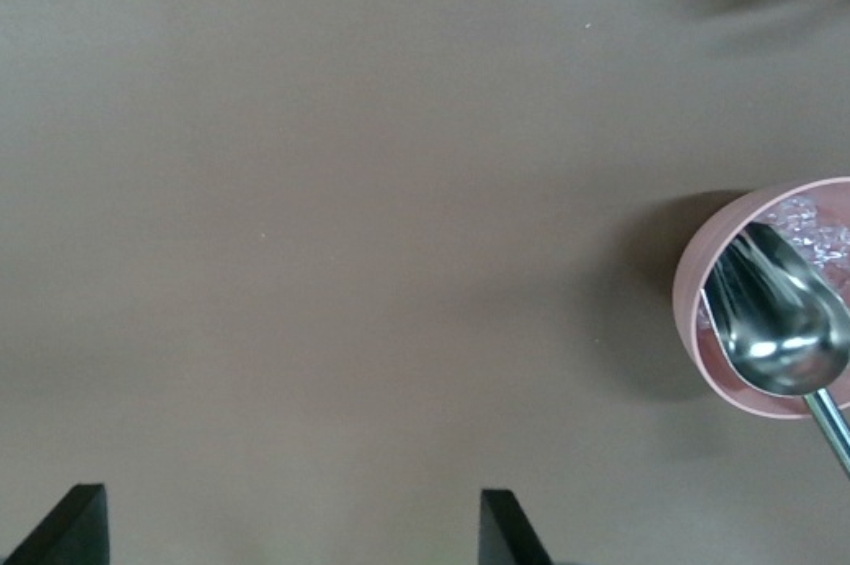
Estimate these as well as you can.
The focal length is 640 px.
the 3d offset from hand to the pink bowl at 720,234 in hand frame
Reply in plain English.
=> Estimate: 297mm to the right, 53mm up and 310mm forward.
